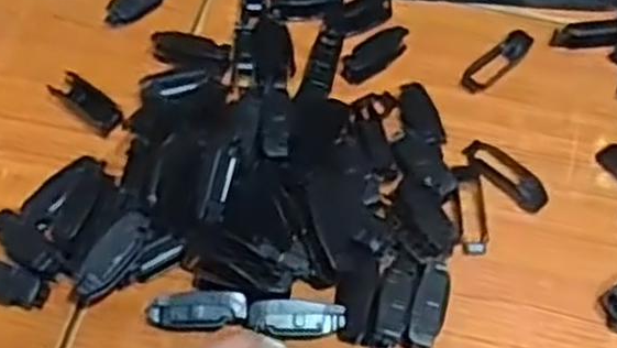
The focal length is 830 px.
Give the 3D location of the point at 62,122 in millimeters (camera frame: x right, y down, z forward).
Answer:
(-146, -30, 501)

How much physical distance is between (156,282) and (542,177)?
231 mm

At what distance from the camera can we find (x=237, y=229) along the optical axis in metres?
0.432

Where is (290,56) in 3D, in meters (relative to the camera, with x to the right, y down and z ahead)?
(-0.010, -0.070, 0.502)

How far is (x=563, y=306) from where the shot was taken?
1.463ft

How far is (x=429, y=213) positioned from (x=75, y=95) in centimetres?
22.0

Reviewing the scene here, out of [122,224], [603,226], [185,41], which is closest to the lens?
[122,224]

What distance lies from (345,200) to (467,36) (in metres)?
0.155

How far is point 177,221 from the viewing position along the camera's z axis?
0.438 metres

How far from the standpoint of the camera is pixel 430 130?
1.602 ft

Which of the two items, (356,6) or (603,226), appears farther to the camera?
(356,6)

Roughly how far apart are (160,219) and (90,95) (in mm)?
103

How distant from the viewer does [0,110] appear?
1.667 feet

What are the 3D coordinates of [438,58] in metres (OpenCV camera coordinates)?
(0.083, -0.073, 0.529)

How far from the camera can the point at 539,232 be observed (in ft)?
1.535

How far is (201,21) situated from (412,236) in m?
0.204

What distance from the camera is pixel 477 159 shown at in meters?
0.491

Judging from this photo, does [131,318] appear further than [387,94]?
No

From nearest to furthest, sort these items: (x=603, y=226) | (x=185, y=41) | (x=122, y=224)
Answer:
(x=122, y=224)
(x=603, y=226)
(x=185, y=41)

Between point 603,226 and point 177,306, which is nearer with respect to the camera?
point 177,306

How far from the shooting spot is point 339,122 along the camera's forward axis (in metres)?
0.489

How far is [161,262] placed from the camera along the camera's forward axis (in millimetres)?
437

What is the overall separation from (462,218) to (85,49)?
0.259 meters
